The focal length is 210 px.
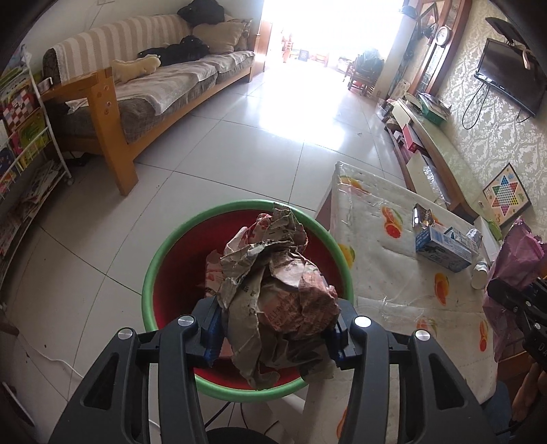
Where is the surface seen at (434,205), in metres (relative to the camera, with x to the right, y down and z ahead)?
(0.437, -0.068, 0.449)

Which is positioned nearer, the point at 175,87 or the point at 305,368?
the point at 305,368

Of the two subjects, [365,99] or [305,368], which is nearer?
[305,368]

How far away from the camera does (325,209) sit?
49.1cm

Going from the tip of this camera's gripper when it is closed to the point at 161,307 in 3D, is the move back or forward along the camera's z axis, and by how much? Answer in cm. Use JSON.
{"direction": "forward", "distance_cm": 7.8}

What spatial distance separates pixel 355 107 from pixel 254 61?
1.256m

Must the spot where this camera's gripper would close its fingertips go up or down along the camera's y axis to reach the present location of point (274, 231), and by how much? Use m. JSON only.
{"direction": "up", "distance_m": 0.034}

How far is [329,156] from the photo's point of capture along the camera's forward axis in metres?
1.251

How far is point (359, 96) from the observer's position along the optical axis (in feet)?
8.084

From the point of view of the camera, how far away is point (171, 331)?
0.067 m

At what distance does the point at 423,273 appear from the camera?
0.313m

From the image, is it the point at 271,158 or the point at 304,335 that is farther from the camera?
the point at 271,158

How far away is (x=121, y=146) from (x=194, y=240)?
0.739 m

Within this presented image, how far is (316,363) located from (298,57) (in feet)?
17.017

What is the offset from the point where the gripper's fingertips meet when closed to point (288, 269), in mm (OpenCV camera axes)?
(6, -19, -46)

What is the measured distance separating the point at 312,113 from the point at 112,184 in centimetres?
161.6

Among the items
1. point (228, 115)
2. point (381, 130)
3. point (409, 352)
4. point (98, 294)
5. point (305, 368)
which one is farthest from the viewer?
point (381, 130)

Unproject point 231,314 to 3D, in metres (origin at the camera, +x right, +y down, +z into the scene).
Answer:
(-0.018, 0.035, 0.081)

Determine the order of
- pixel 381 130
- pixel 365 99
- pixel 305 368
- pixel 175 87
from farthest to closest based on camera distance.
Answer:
pixel 365 99, pixel 381 130, pixel 175 87, pixel 305 368

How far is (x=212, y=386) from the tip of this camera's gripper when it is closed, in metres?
0.119

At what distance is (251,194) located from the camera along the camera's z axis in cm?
93.9

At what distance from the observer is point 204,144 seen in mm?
1098

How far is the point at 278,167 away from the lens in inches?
42.56

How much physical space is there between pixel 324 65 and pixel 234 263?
5155mm

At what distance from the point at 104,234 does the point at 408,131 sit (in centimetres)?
199.9

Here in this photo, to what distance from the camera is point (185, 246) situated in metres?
0.268

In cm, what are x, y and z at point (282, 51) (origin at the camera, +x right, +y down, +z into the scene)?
(14.8, -323.3, 276.9)
